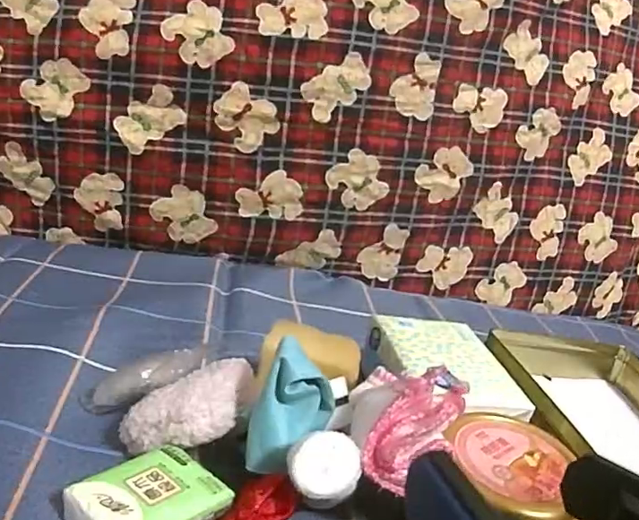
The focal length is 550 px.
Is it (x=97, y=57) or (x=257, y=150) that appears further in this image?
(x=257, y=150)

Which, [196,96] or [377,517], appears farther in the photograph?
[196,96]

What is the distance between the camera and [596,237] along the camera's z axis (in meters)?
0.727

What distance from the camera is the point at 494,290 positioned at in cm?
72.7

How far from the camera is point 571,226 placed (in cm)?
71.5

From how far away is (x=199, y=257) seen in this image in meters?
0.616

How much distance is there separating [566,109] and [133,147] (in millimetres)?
543

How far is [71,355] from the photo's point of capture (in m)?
0.359

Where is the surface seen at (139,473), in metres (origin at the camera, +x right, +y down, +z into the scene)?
(-0.082, 0.101, 0.234)

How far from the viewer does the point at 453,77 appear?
1.978 feet

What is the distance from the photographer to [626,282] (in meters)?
0.764

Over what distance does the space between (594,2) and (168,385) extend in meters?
0.709

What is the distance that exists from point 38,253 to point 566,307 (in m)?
0.712

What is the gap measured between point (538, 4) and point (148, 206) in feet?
1.764

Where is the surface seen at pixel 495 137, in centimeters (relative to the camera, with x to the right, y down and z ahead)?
(22.2, -14.9, 64.3)

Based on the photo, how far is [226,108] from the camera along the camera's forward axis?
0.561 m

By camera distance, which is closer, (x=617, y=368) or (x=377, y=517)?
(x=377, y=517)

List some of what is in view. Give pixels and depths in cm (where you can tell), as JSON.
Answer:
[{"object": "green tissue pack", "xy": [148, 498], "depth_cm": 22.1}, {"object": "yellow sponge", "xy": [323, 351]}, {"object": "bear-print quilt", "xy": [193, 1], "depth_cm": 51.6}]
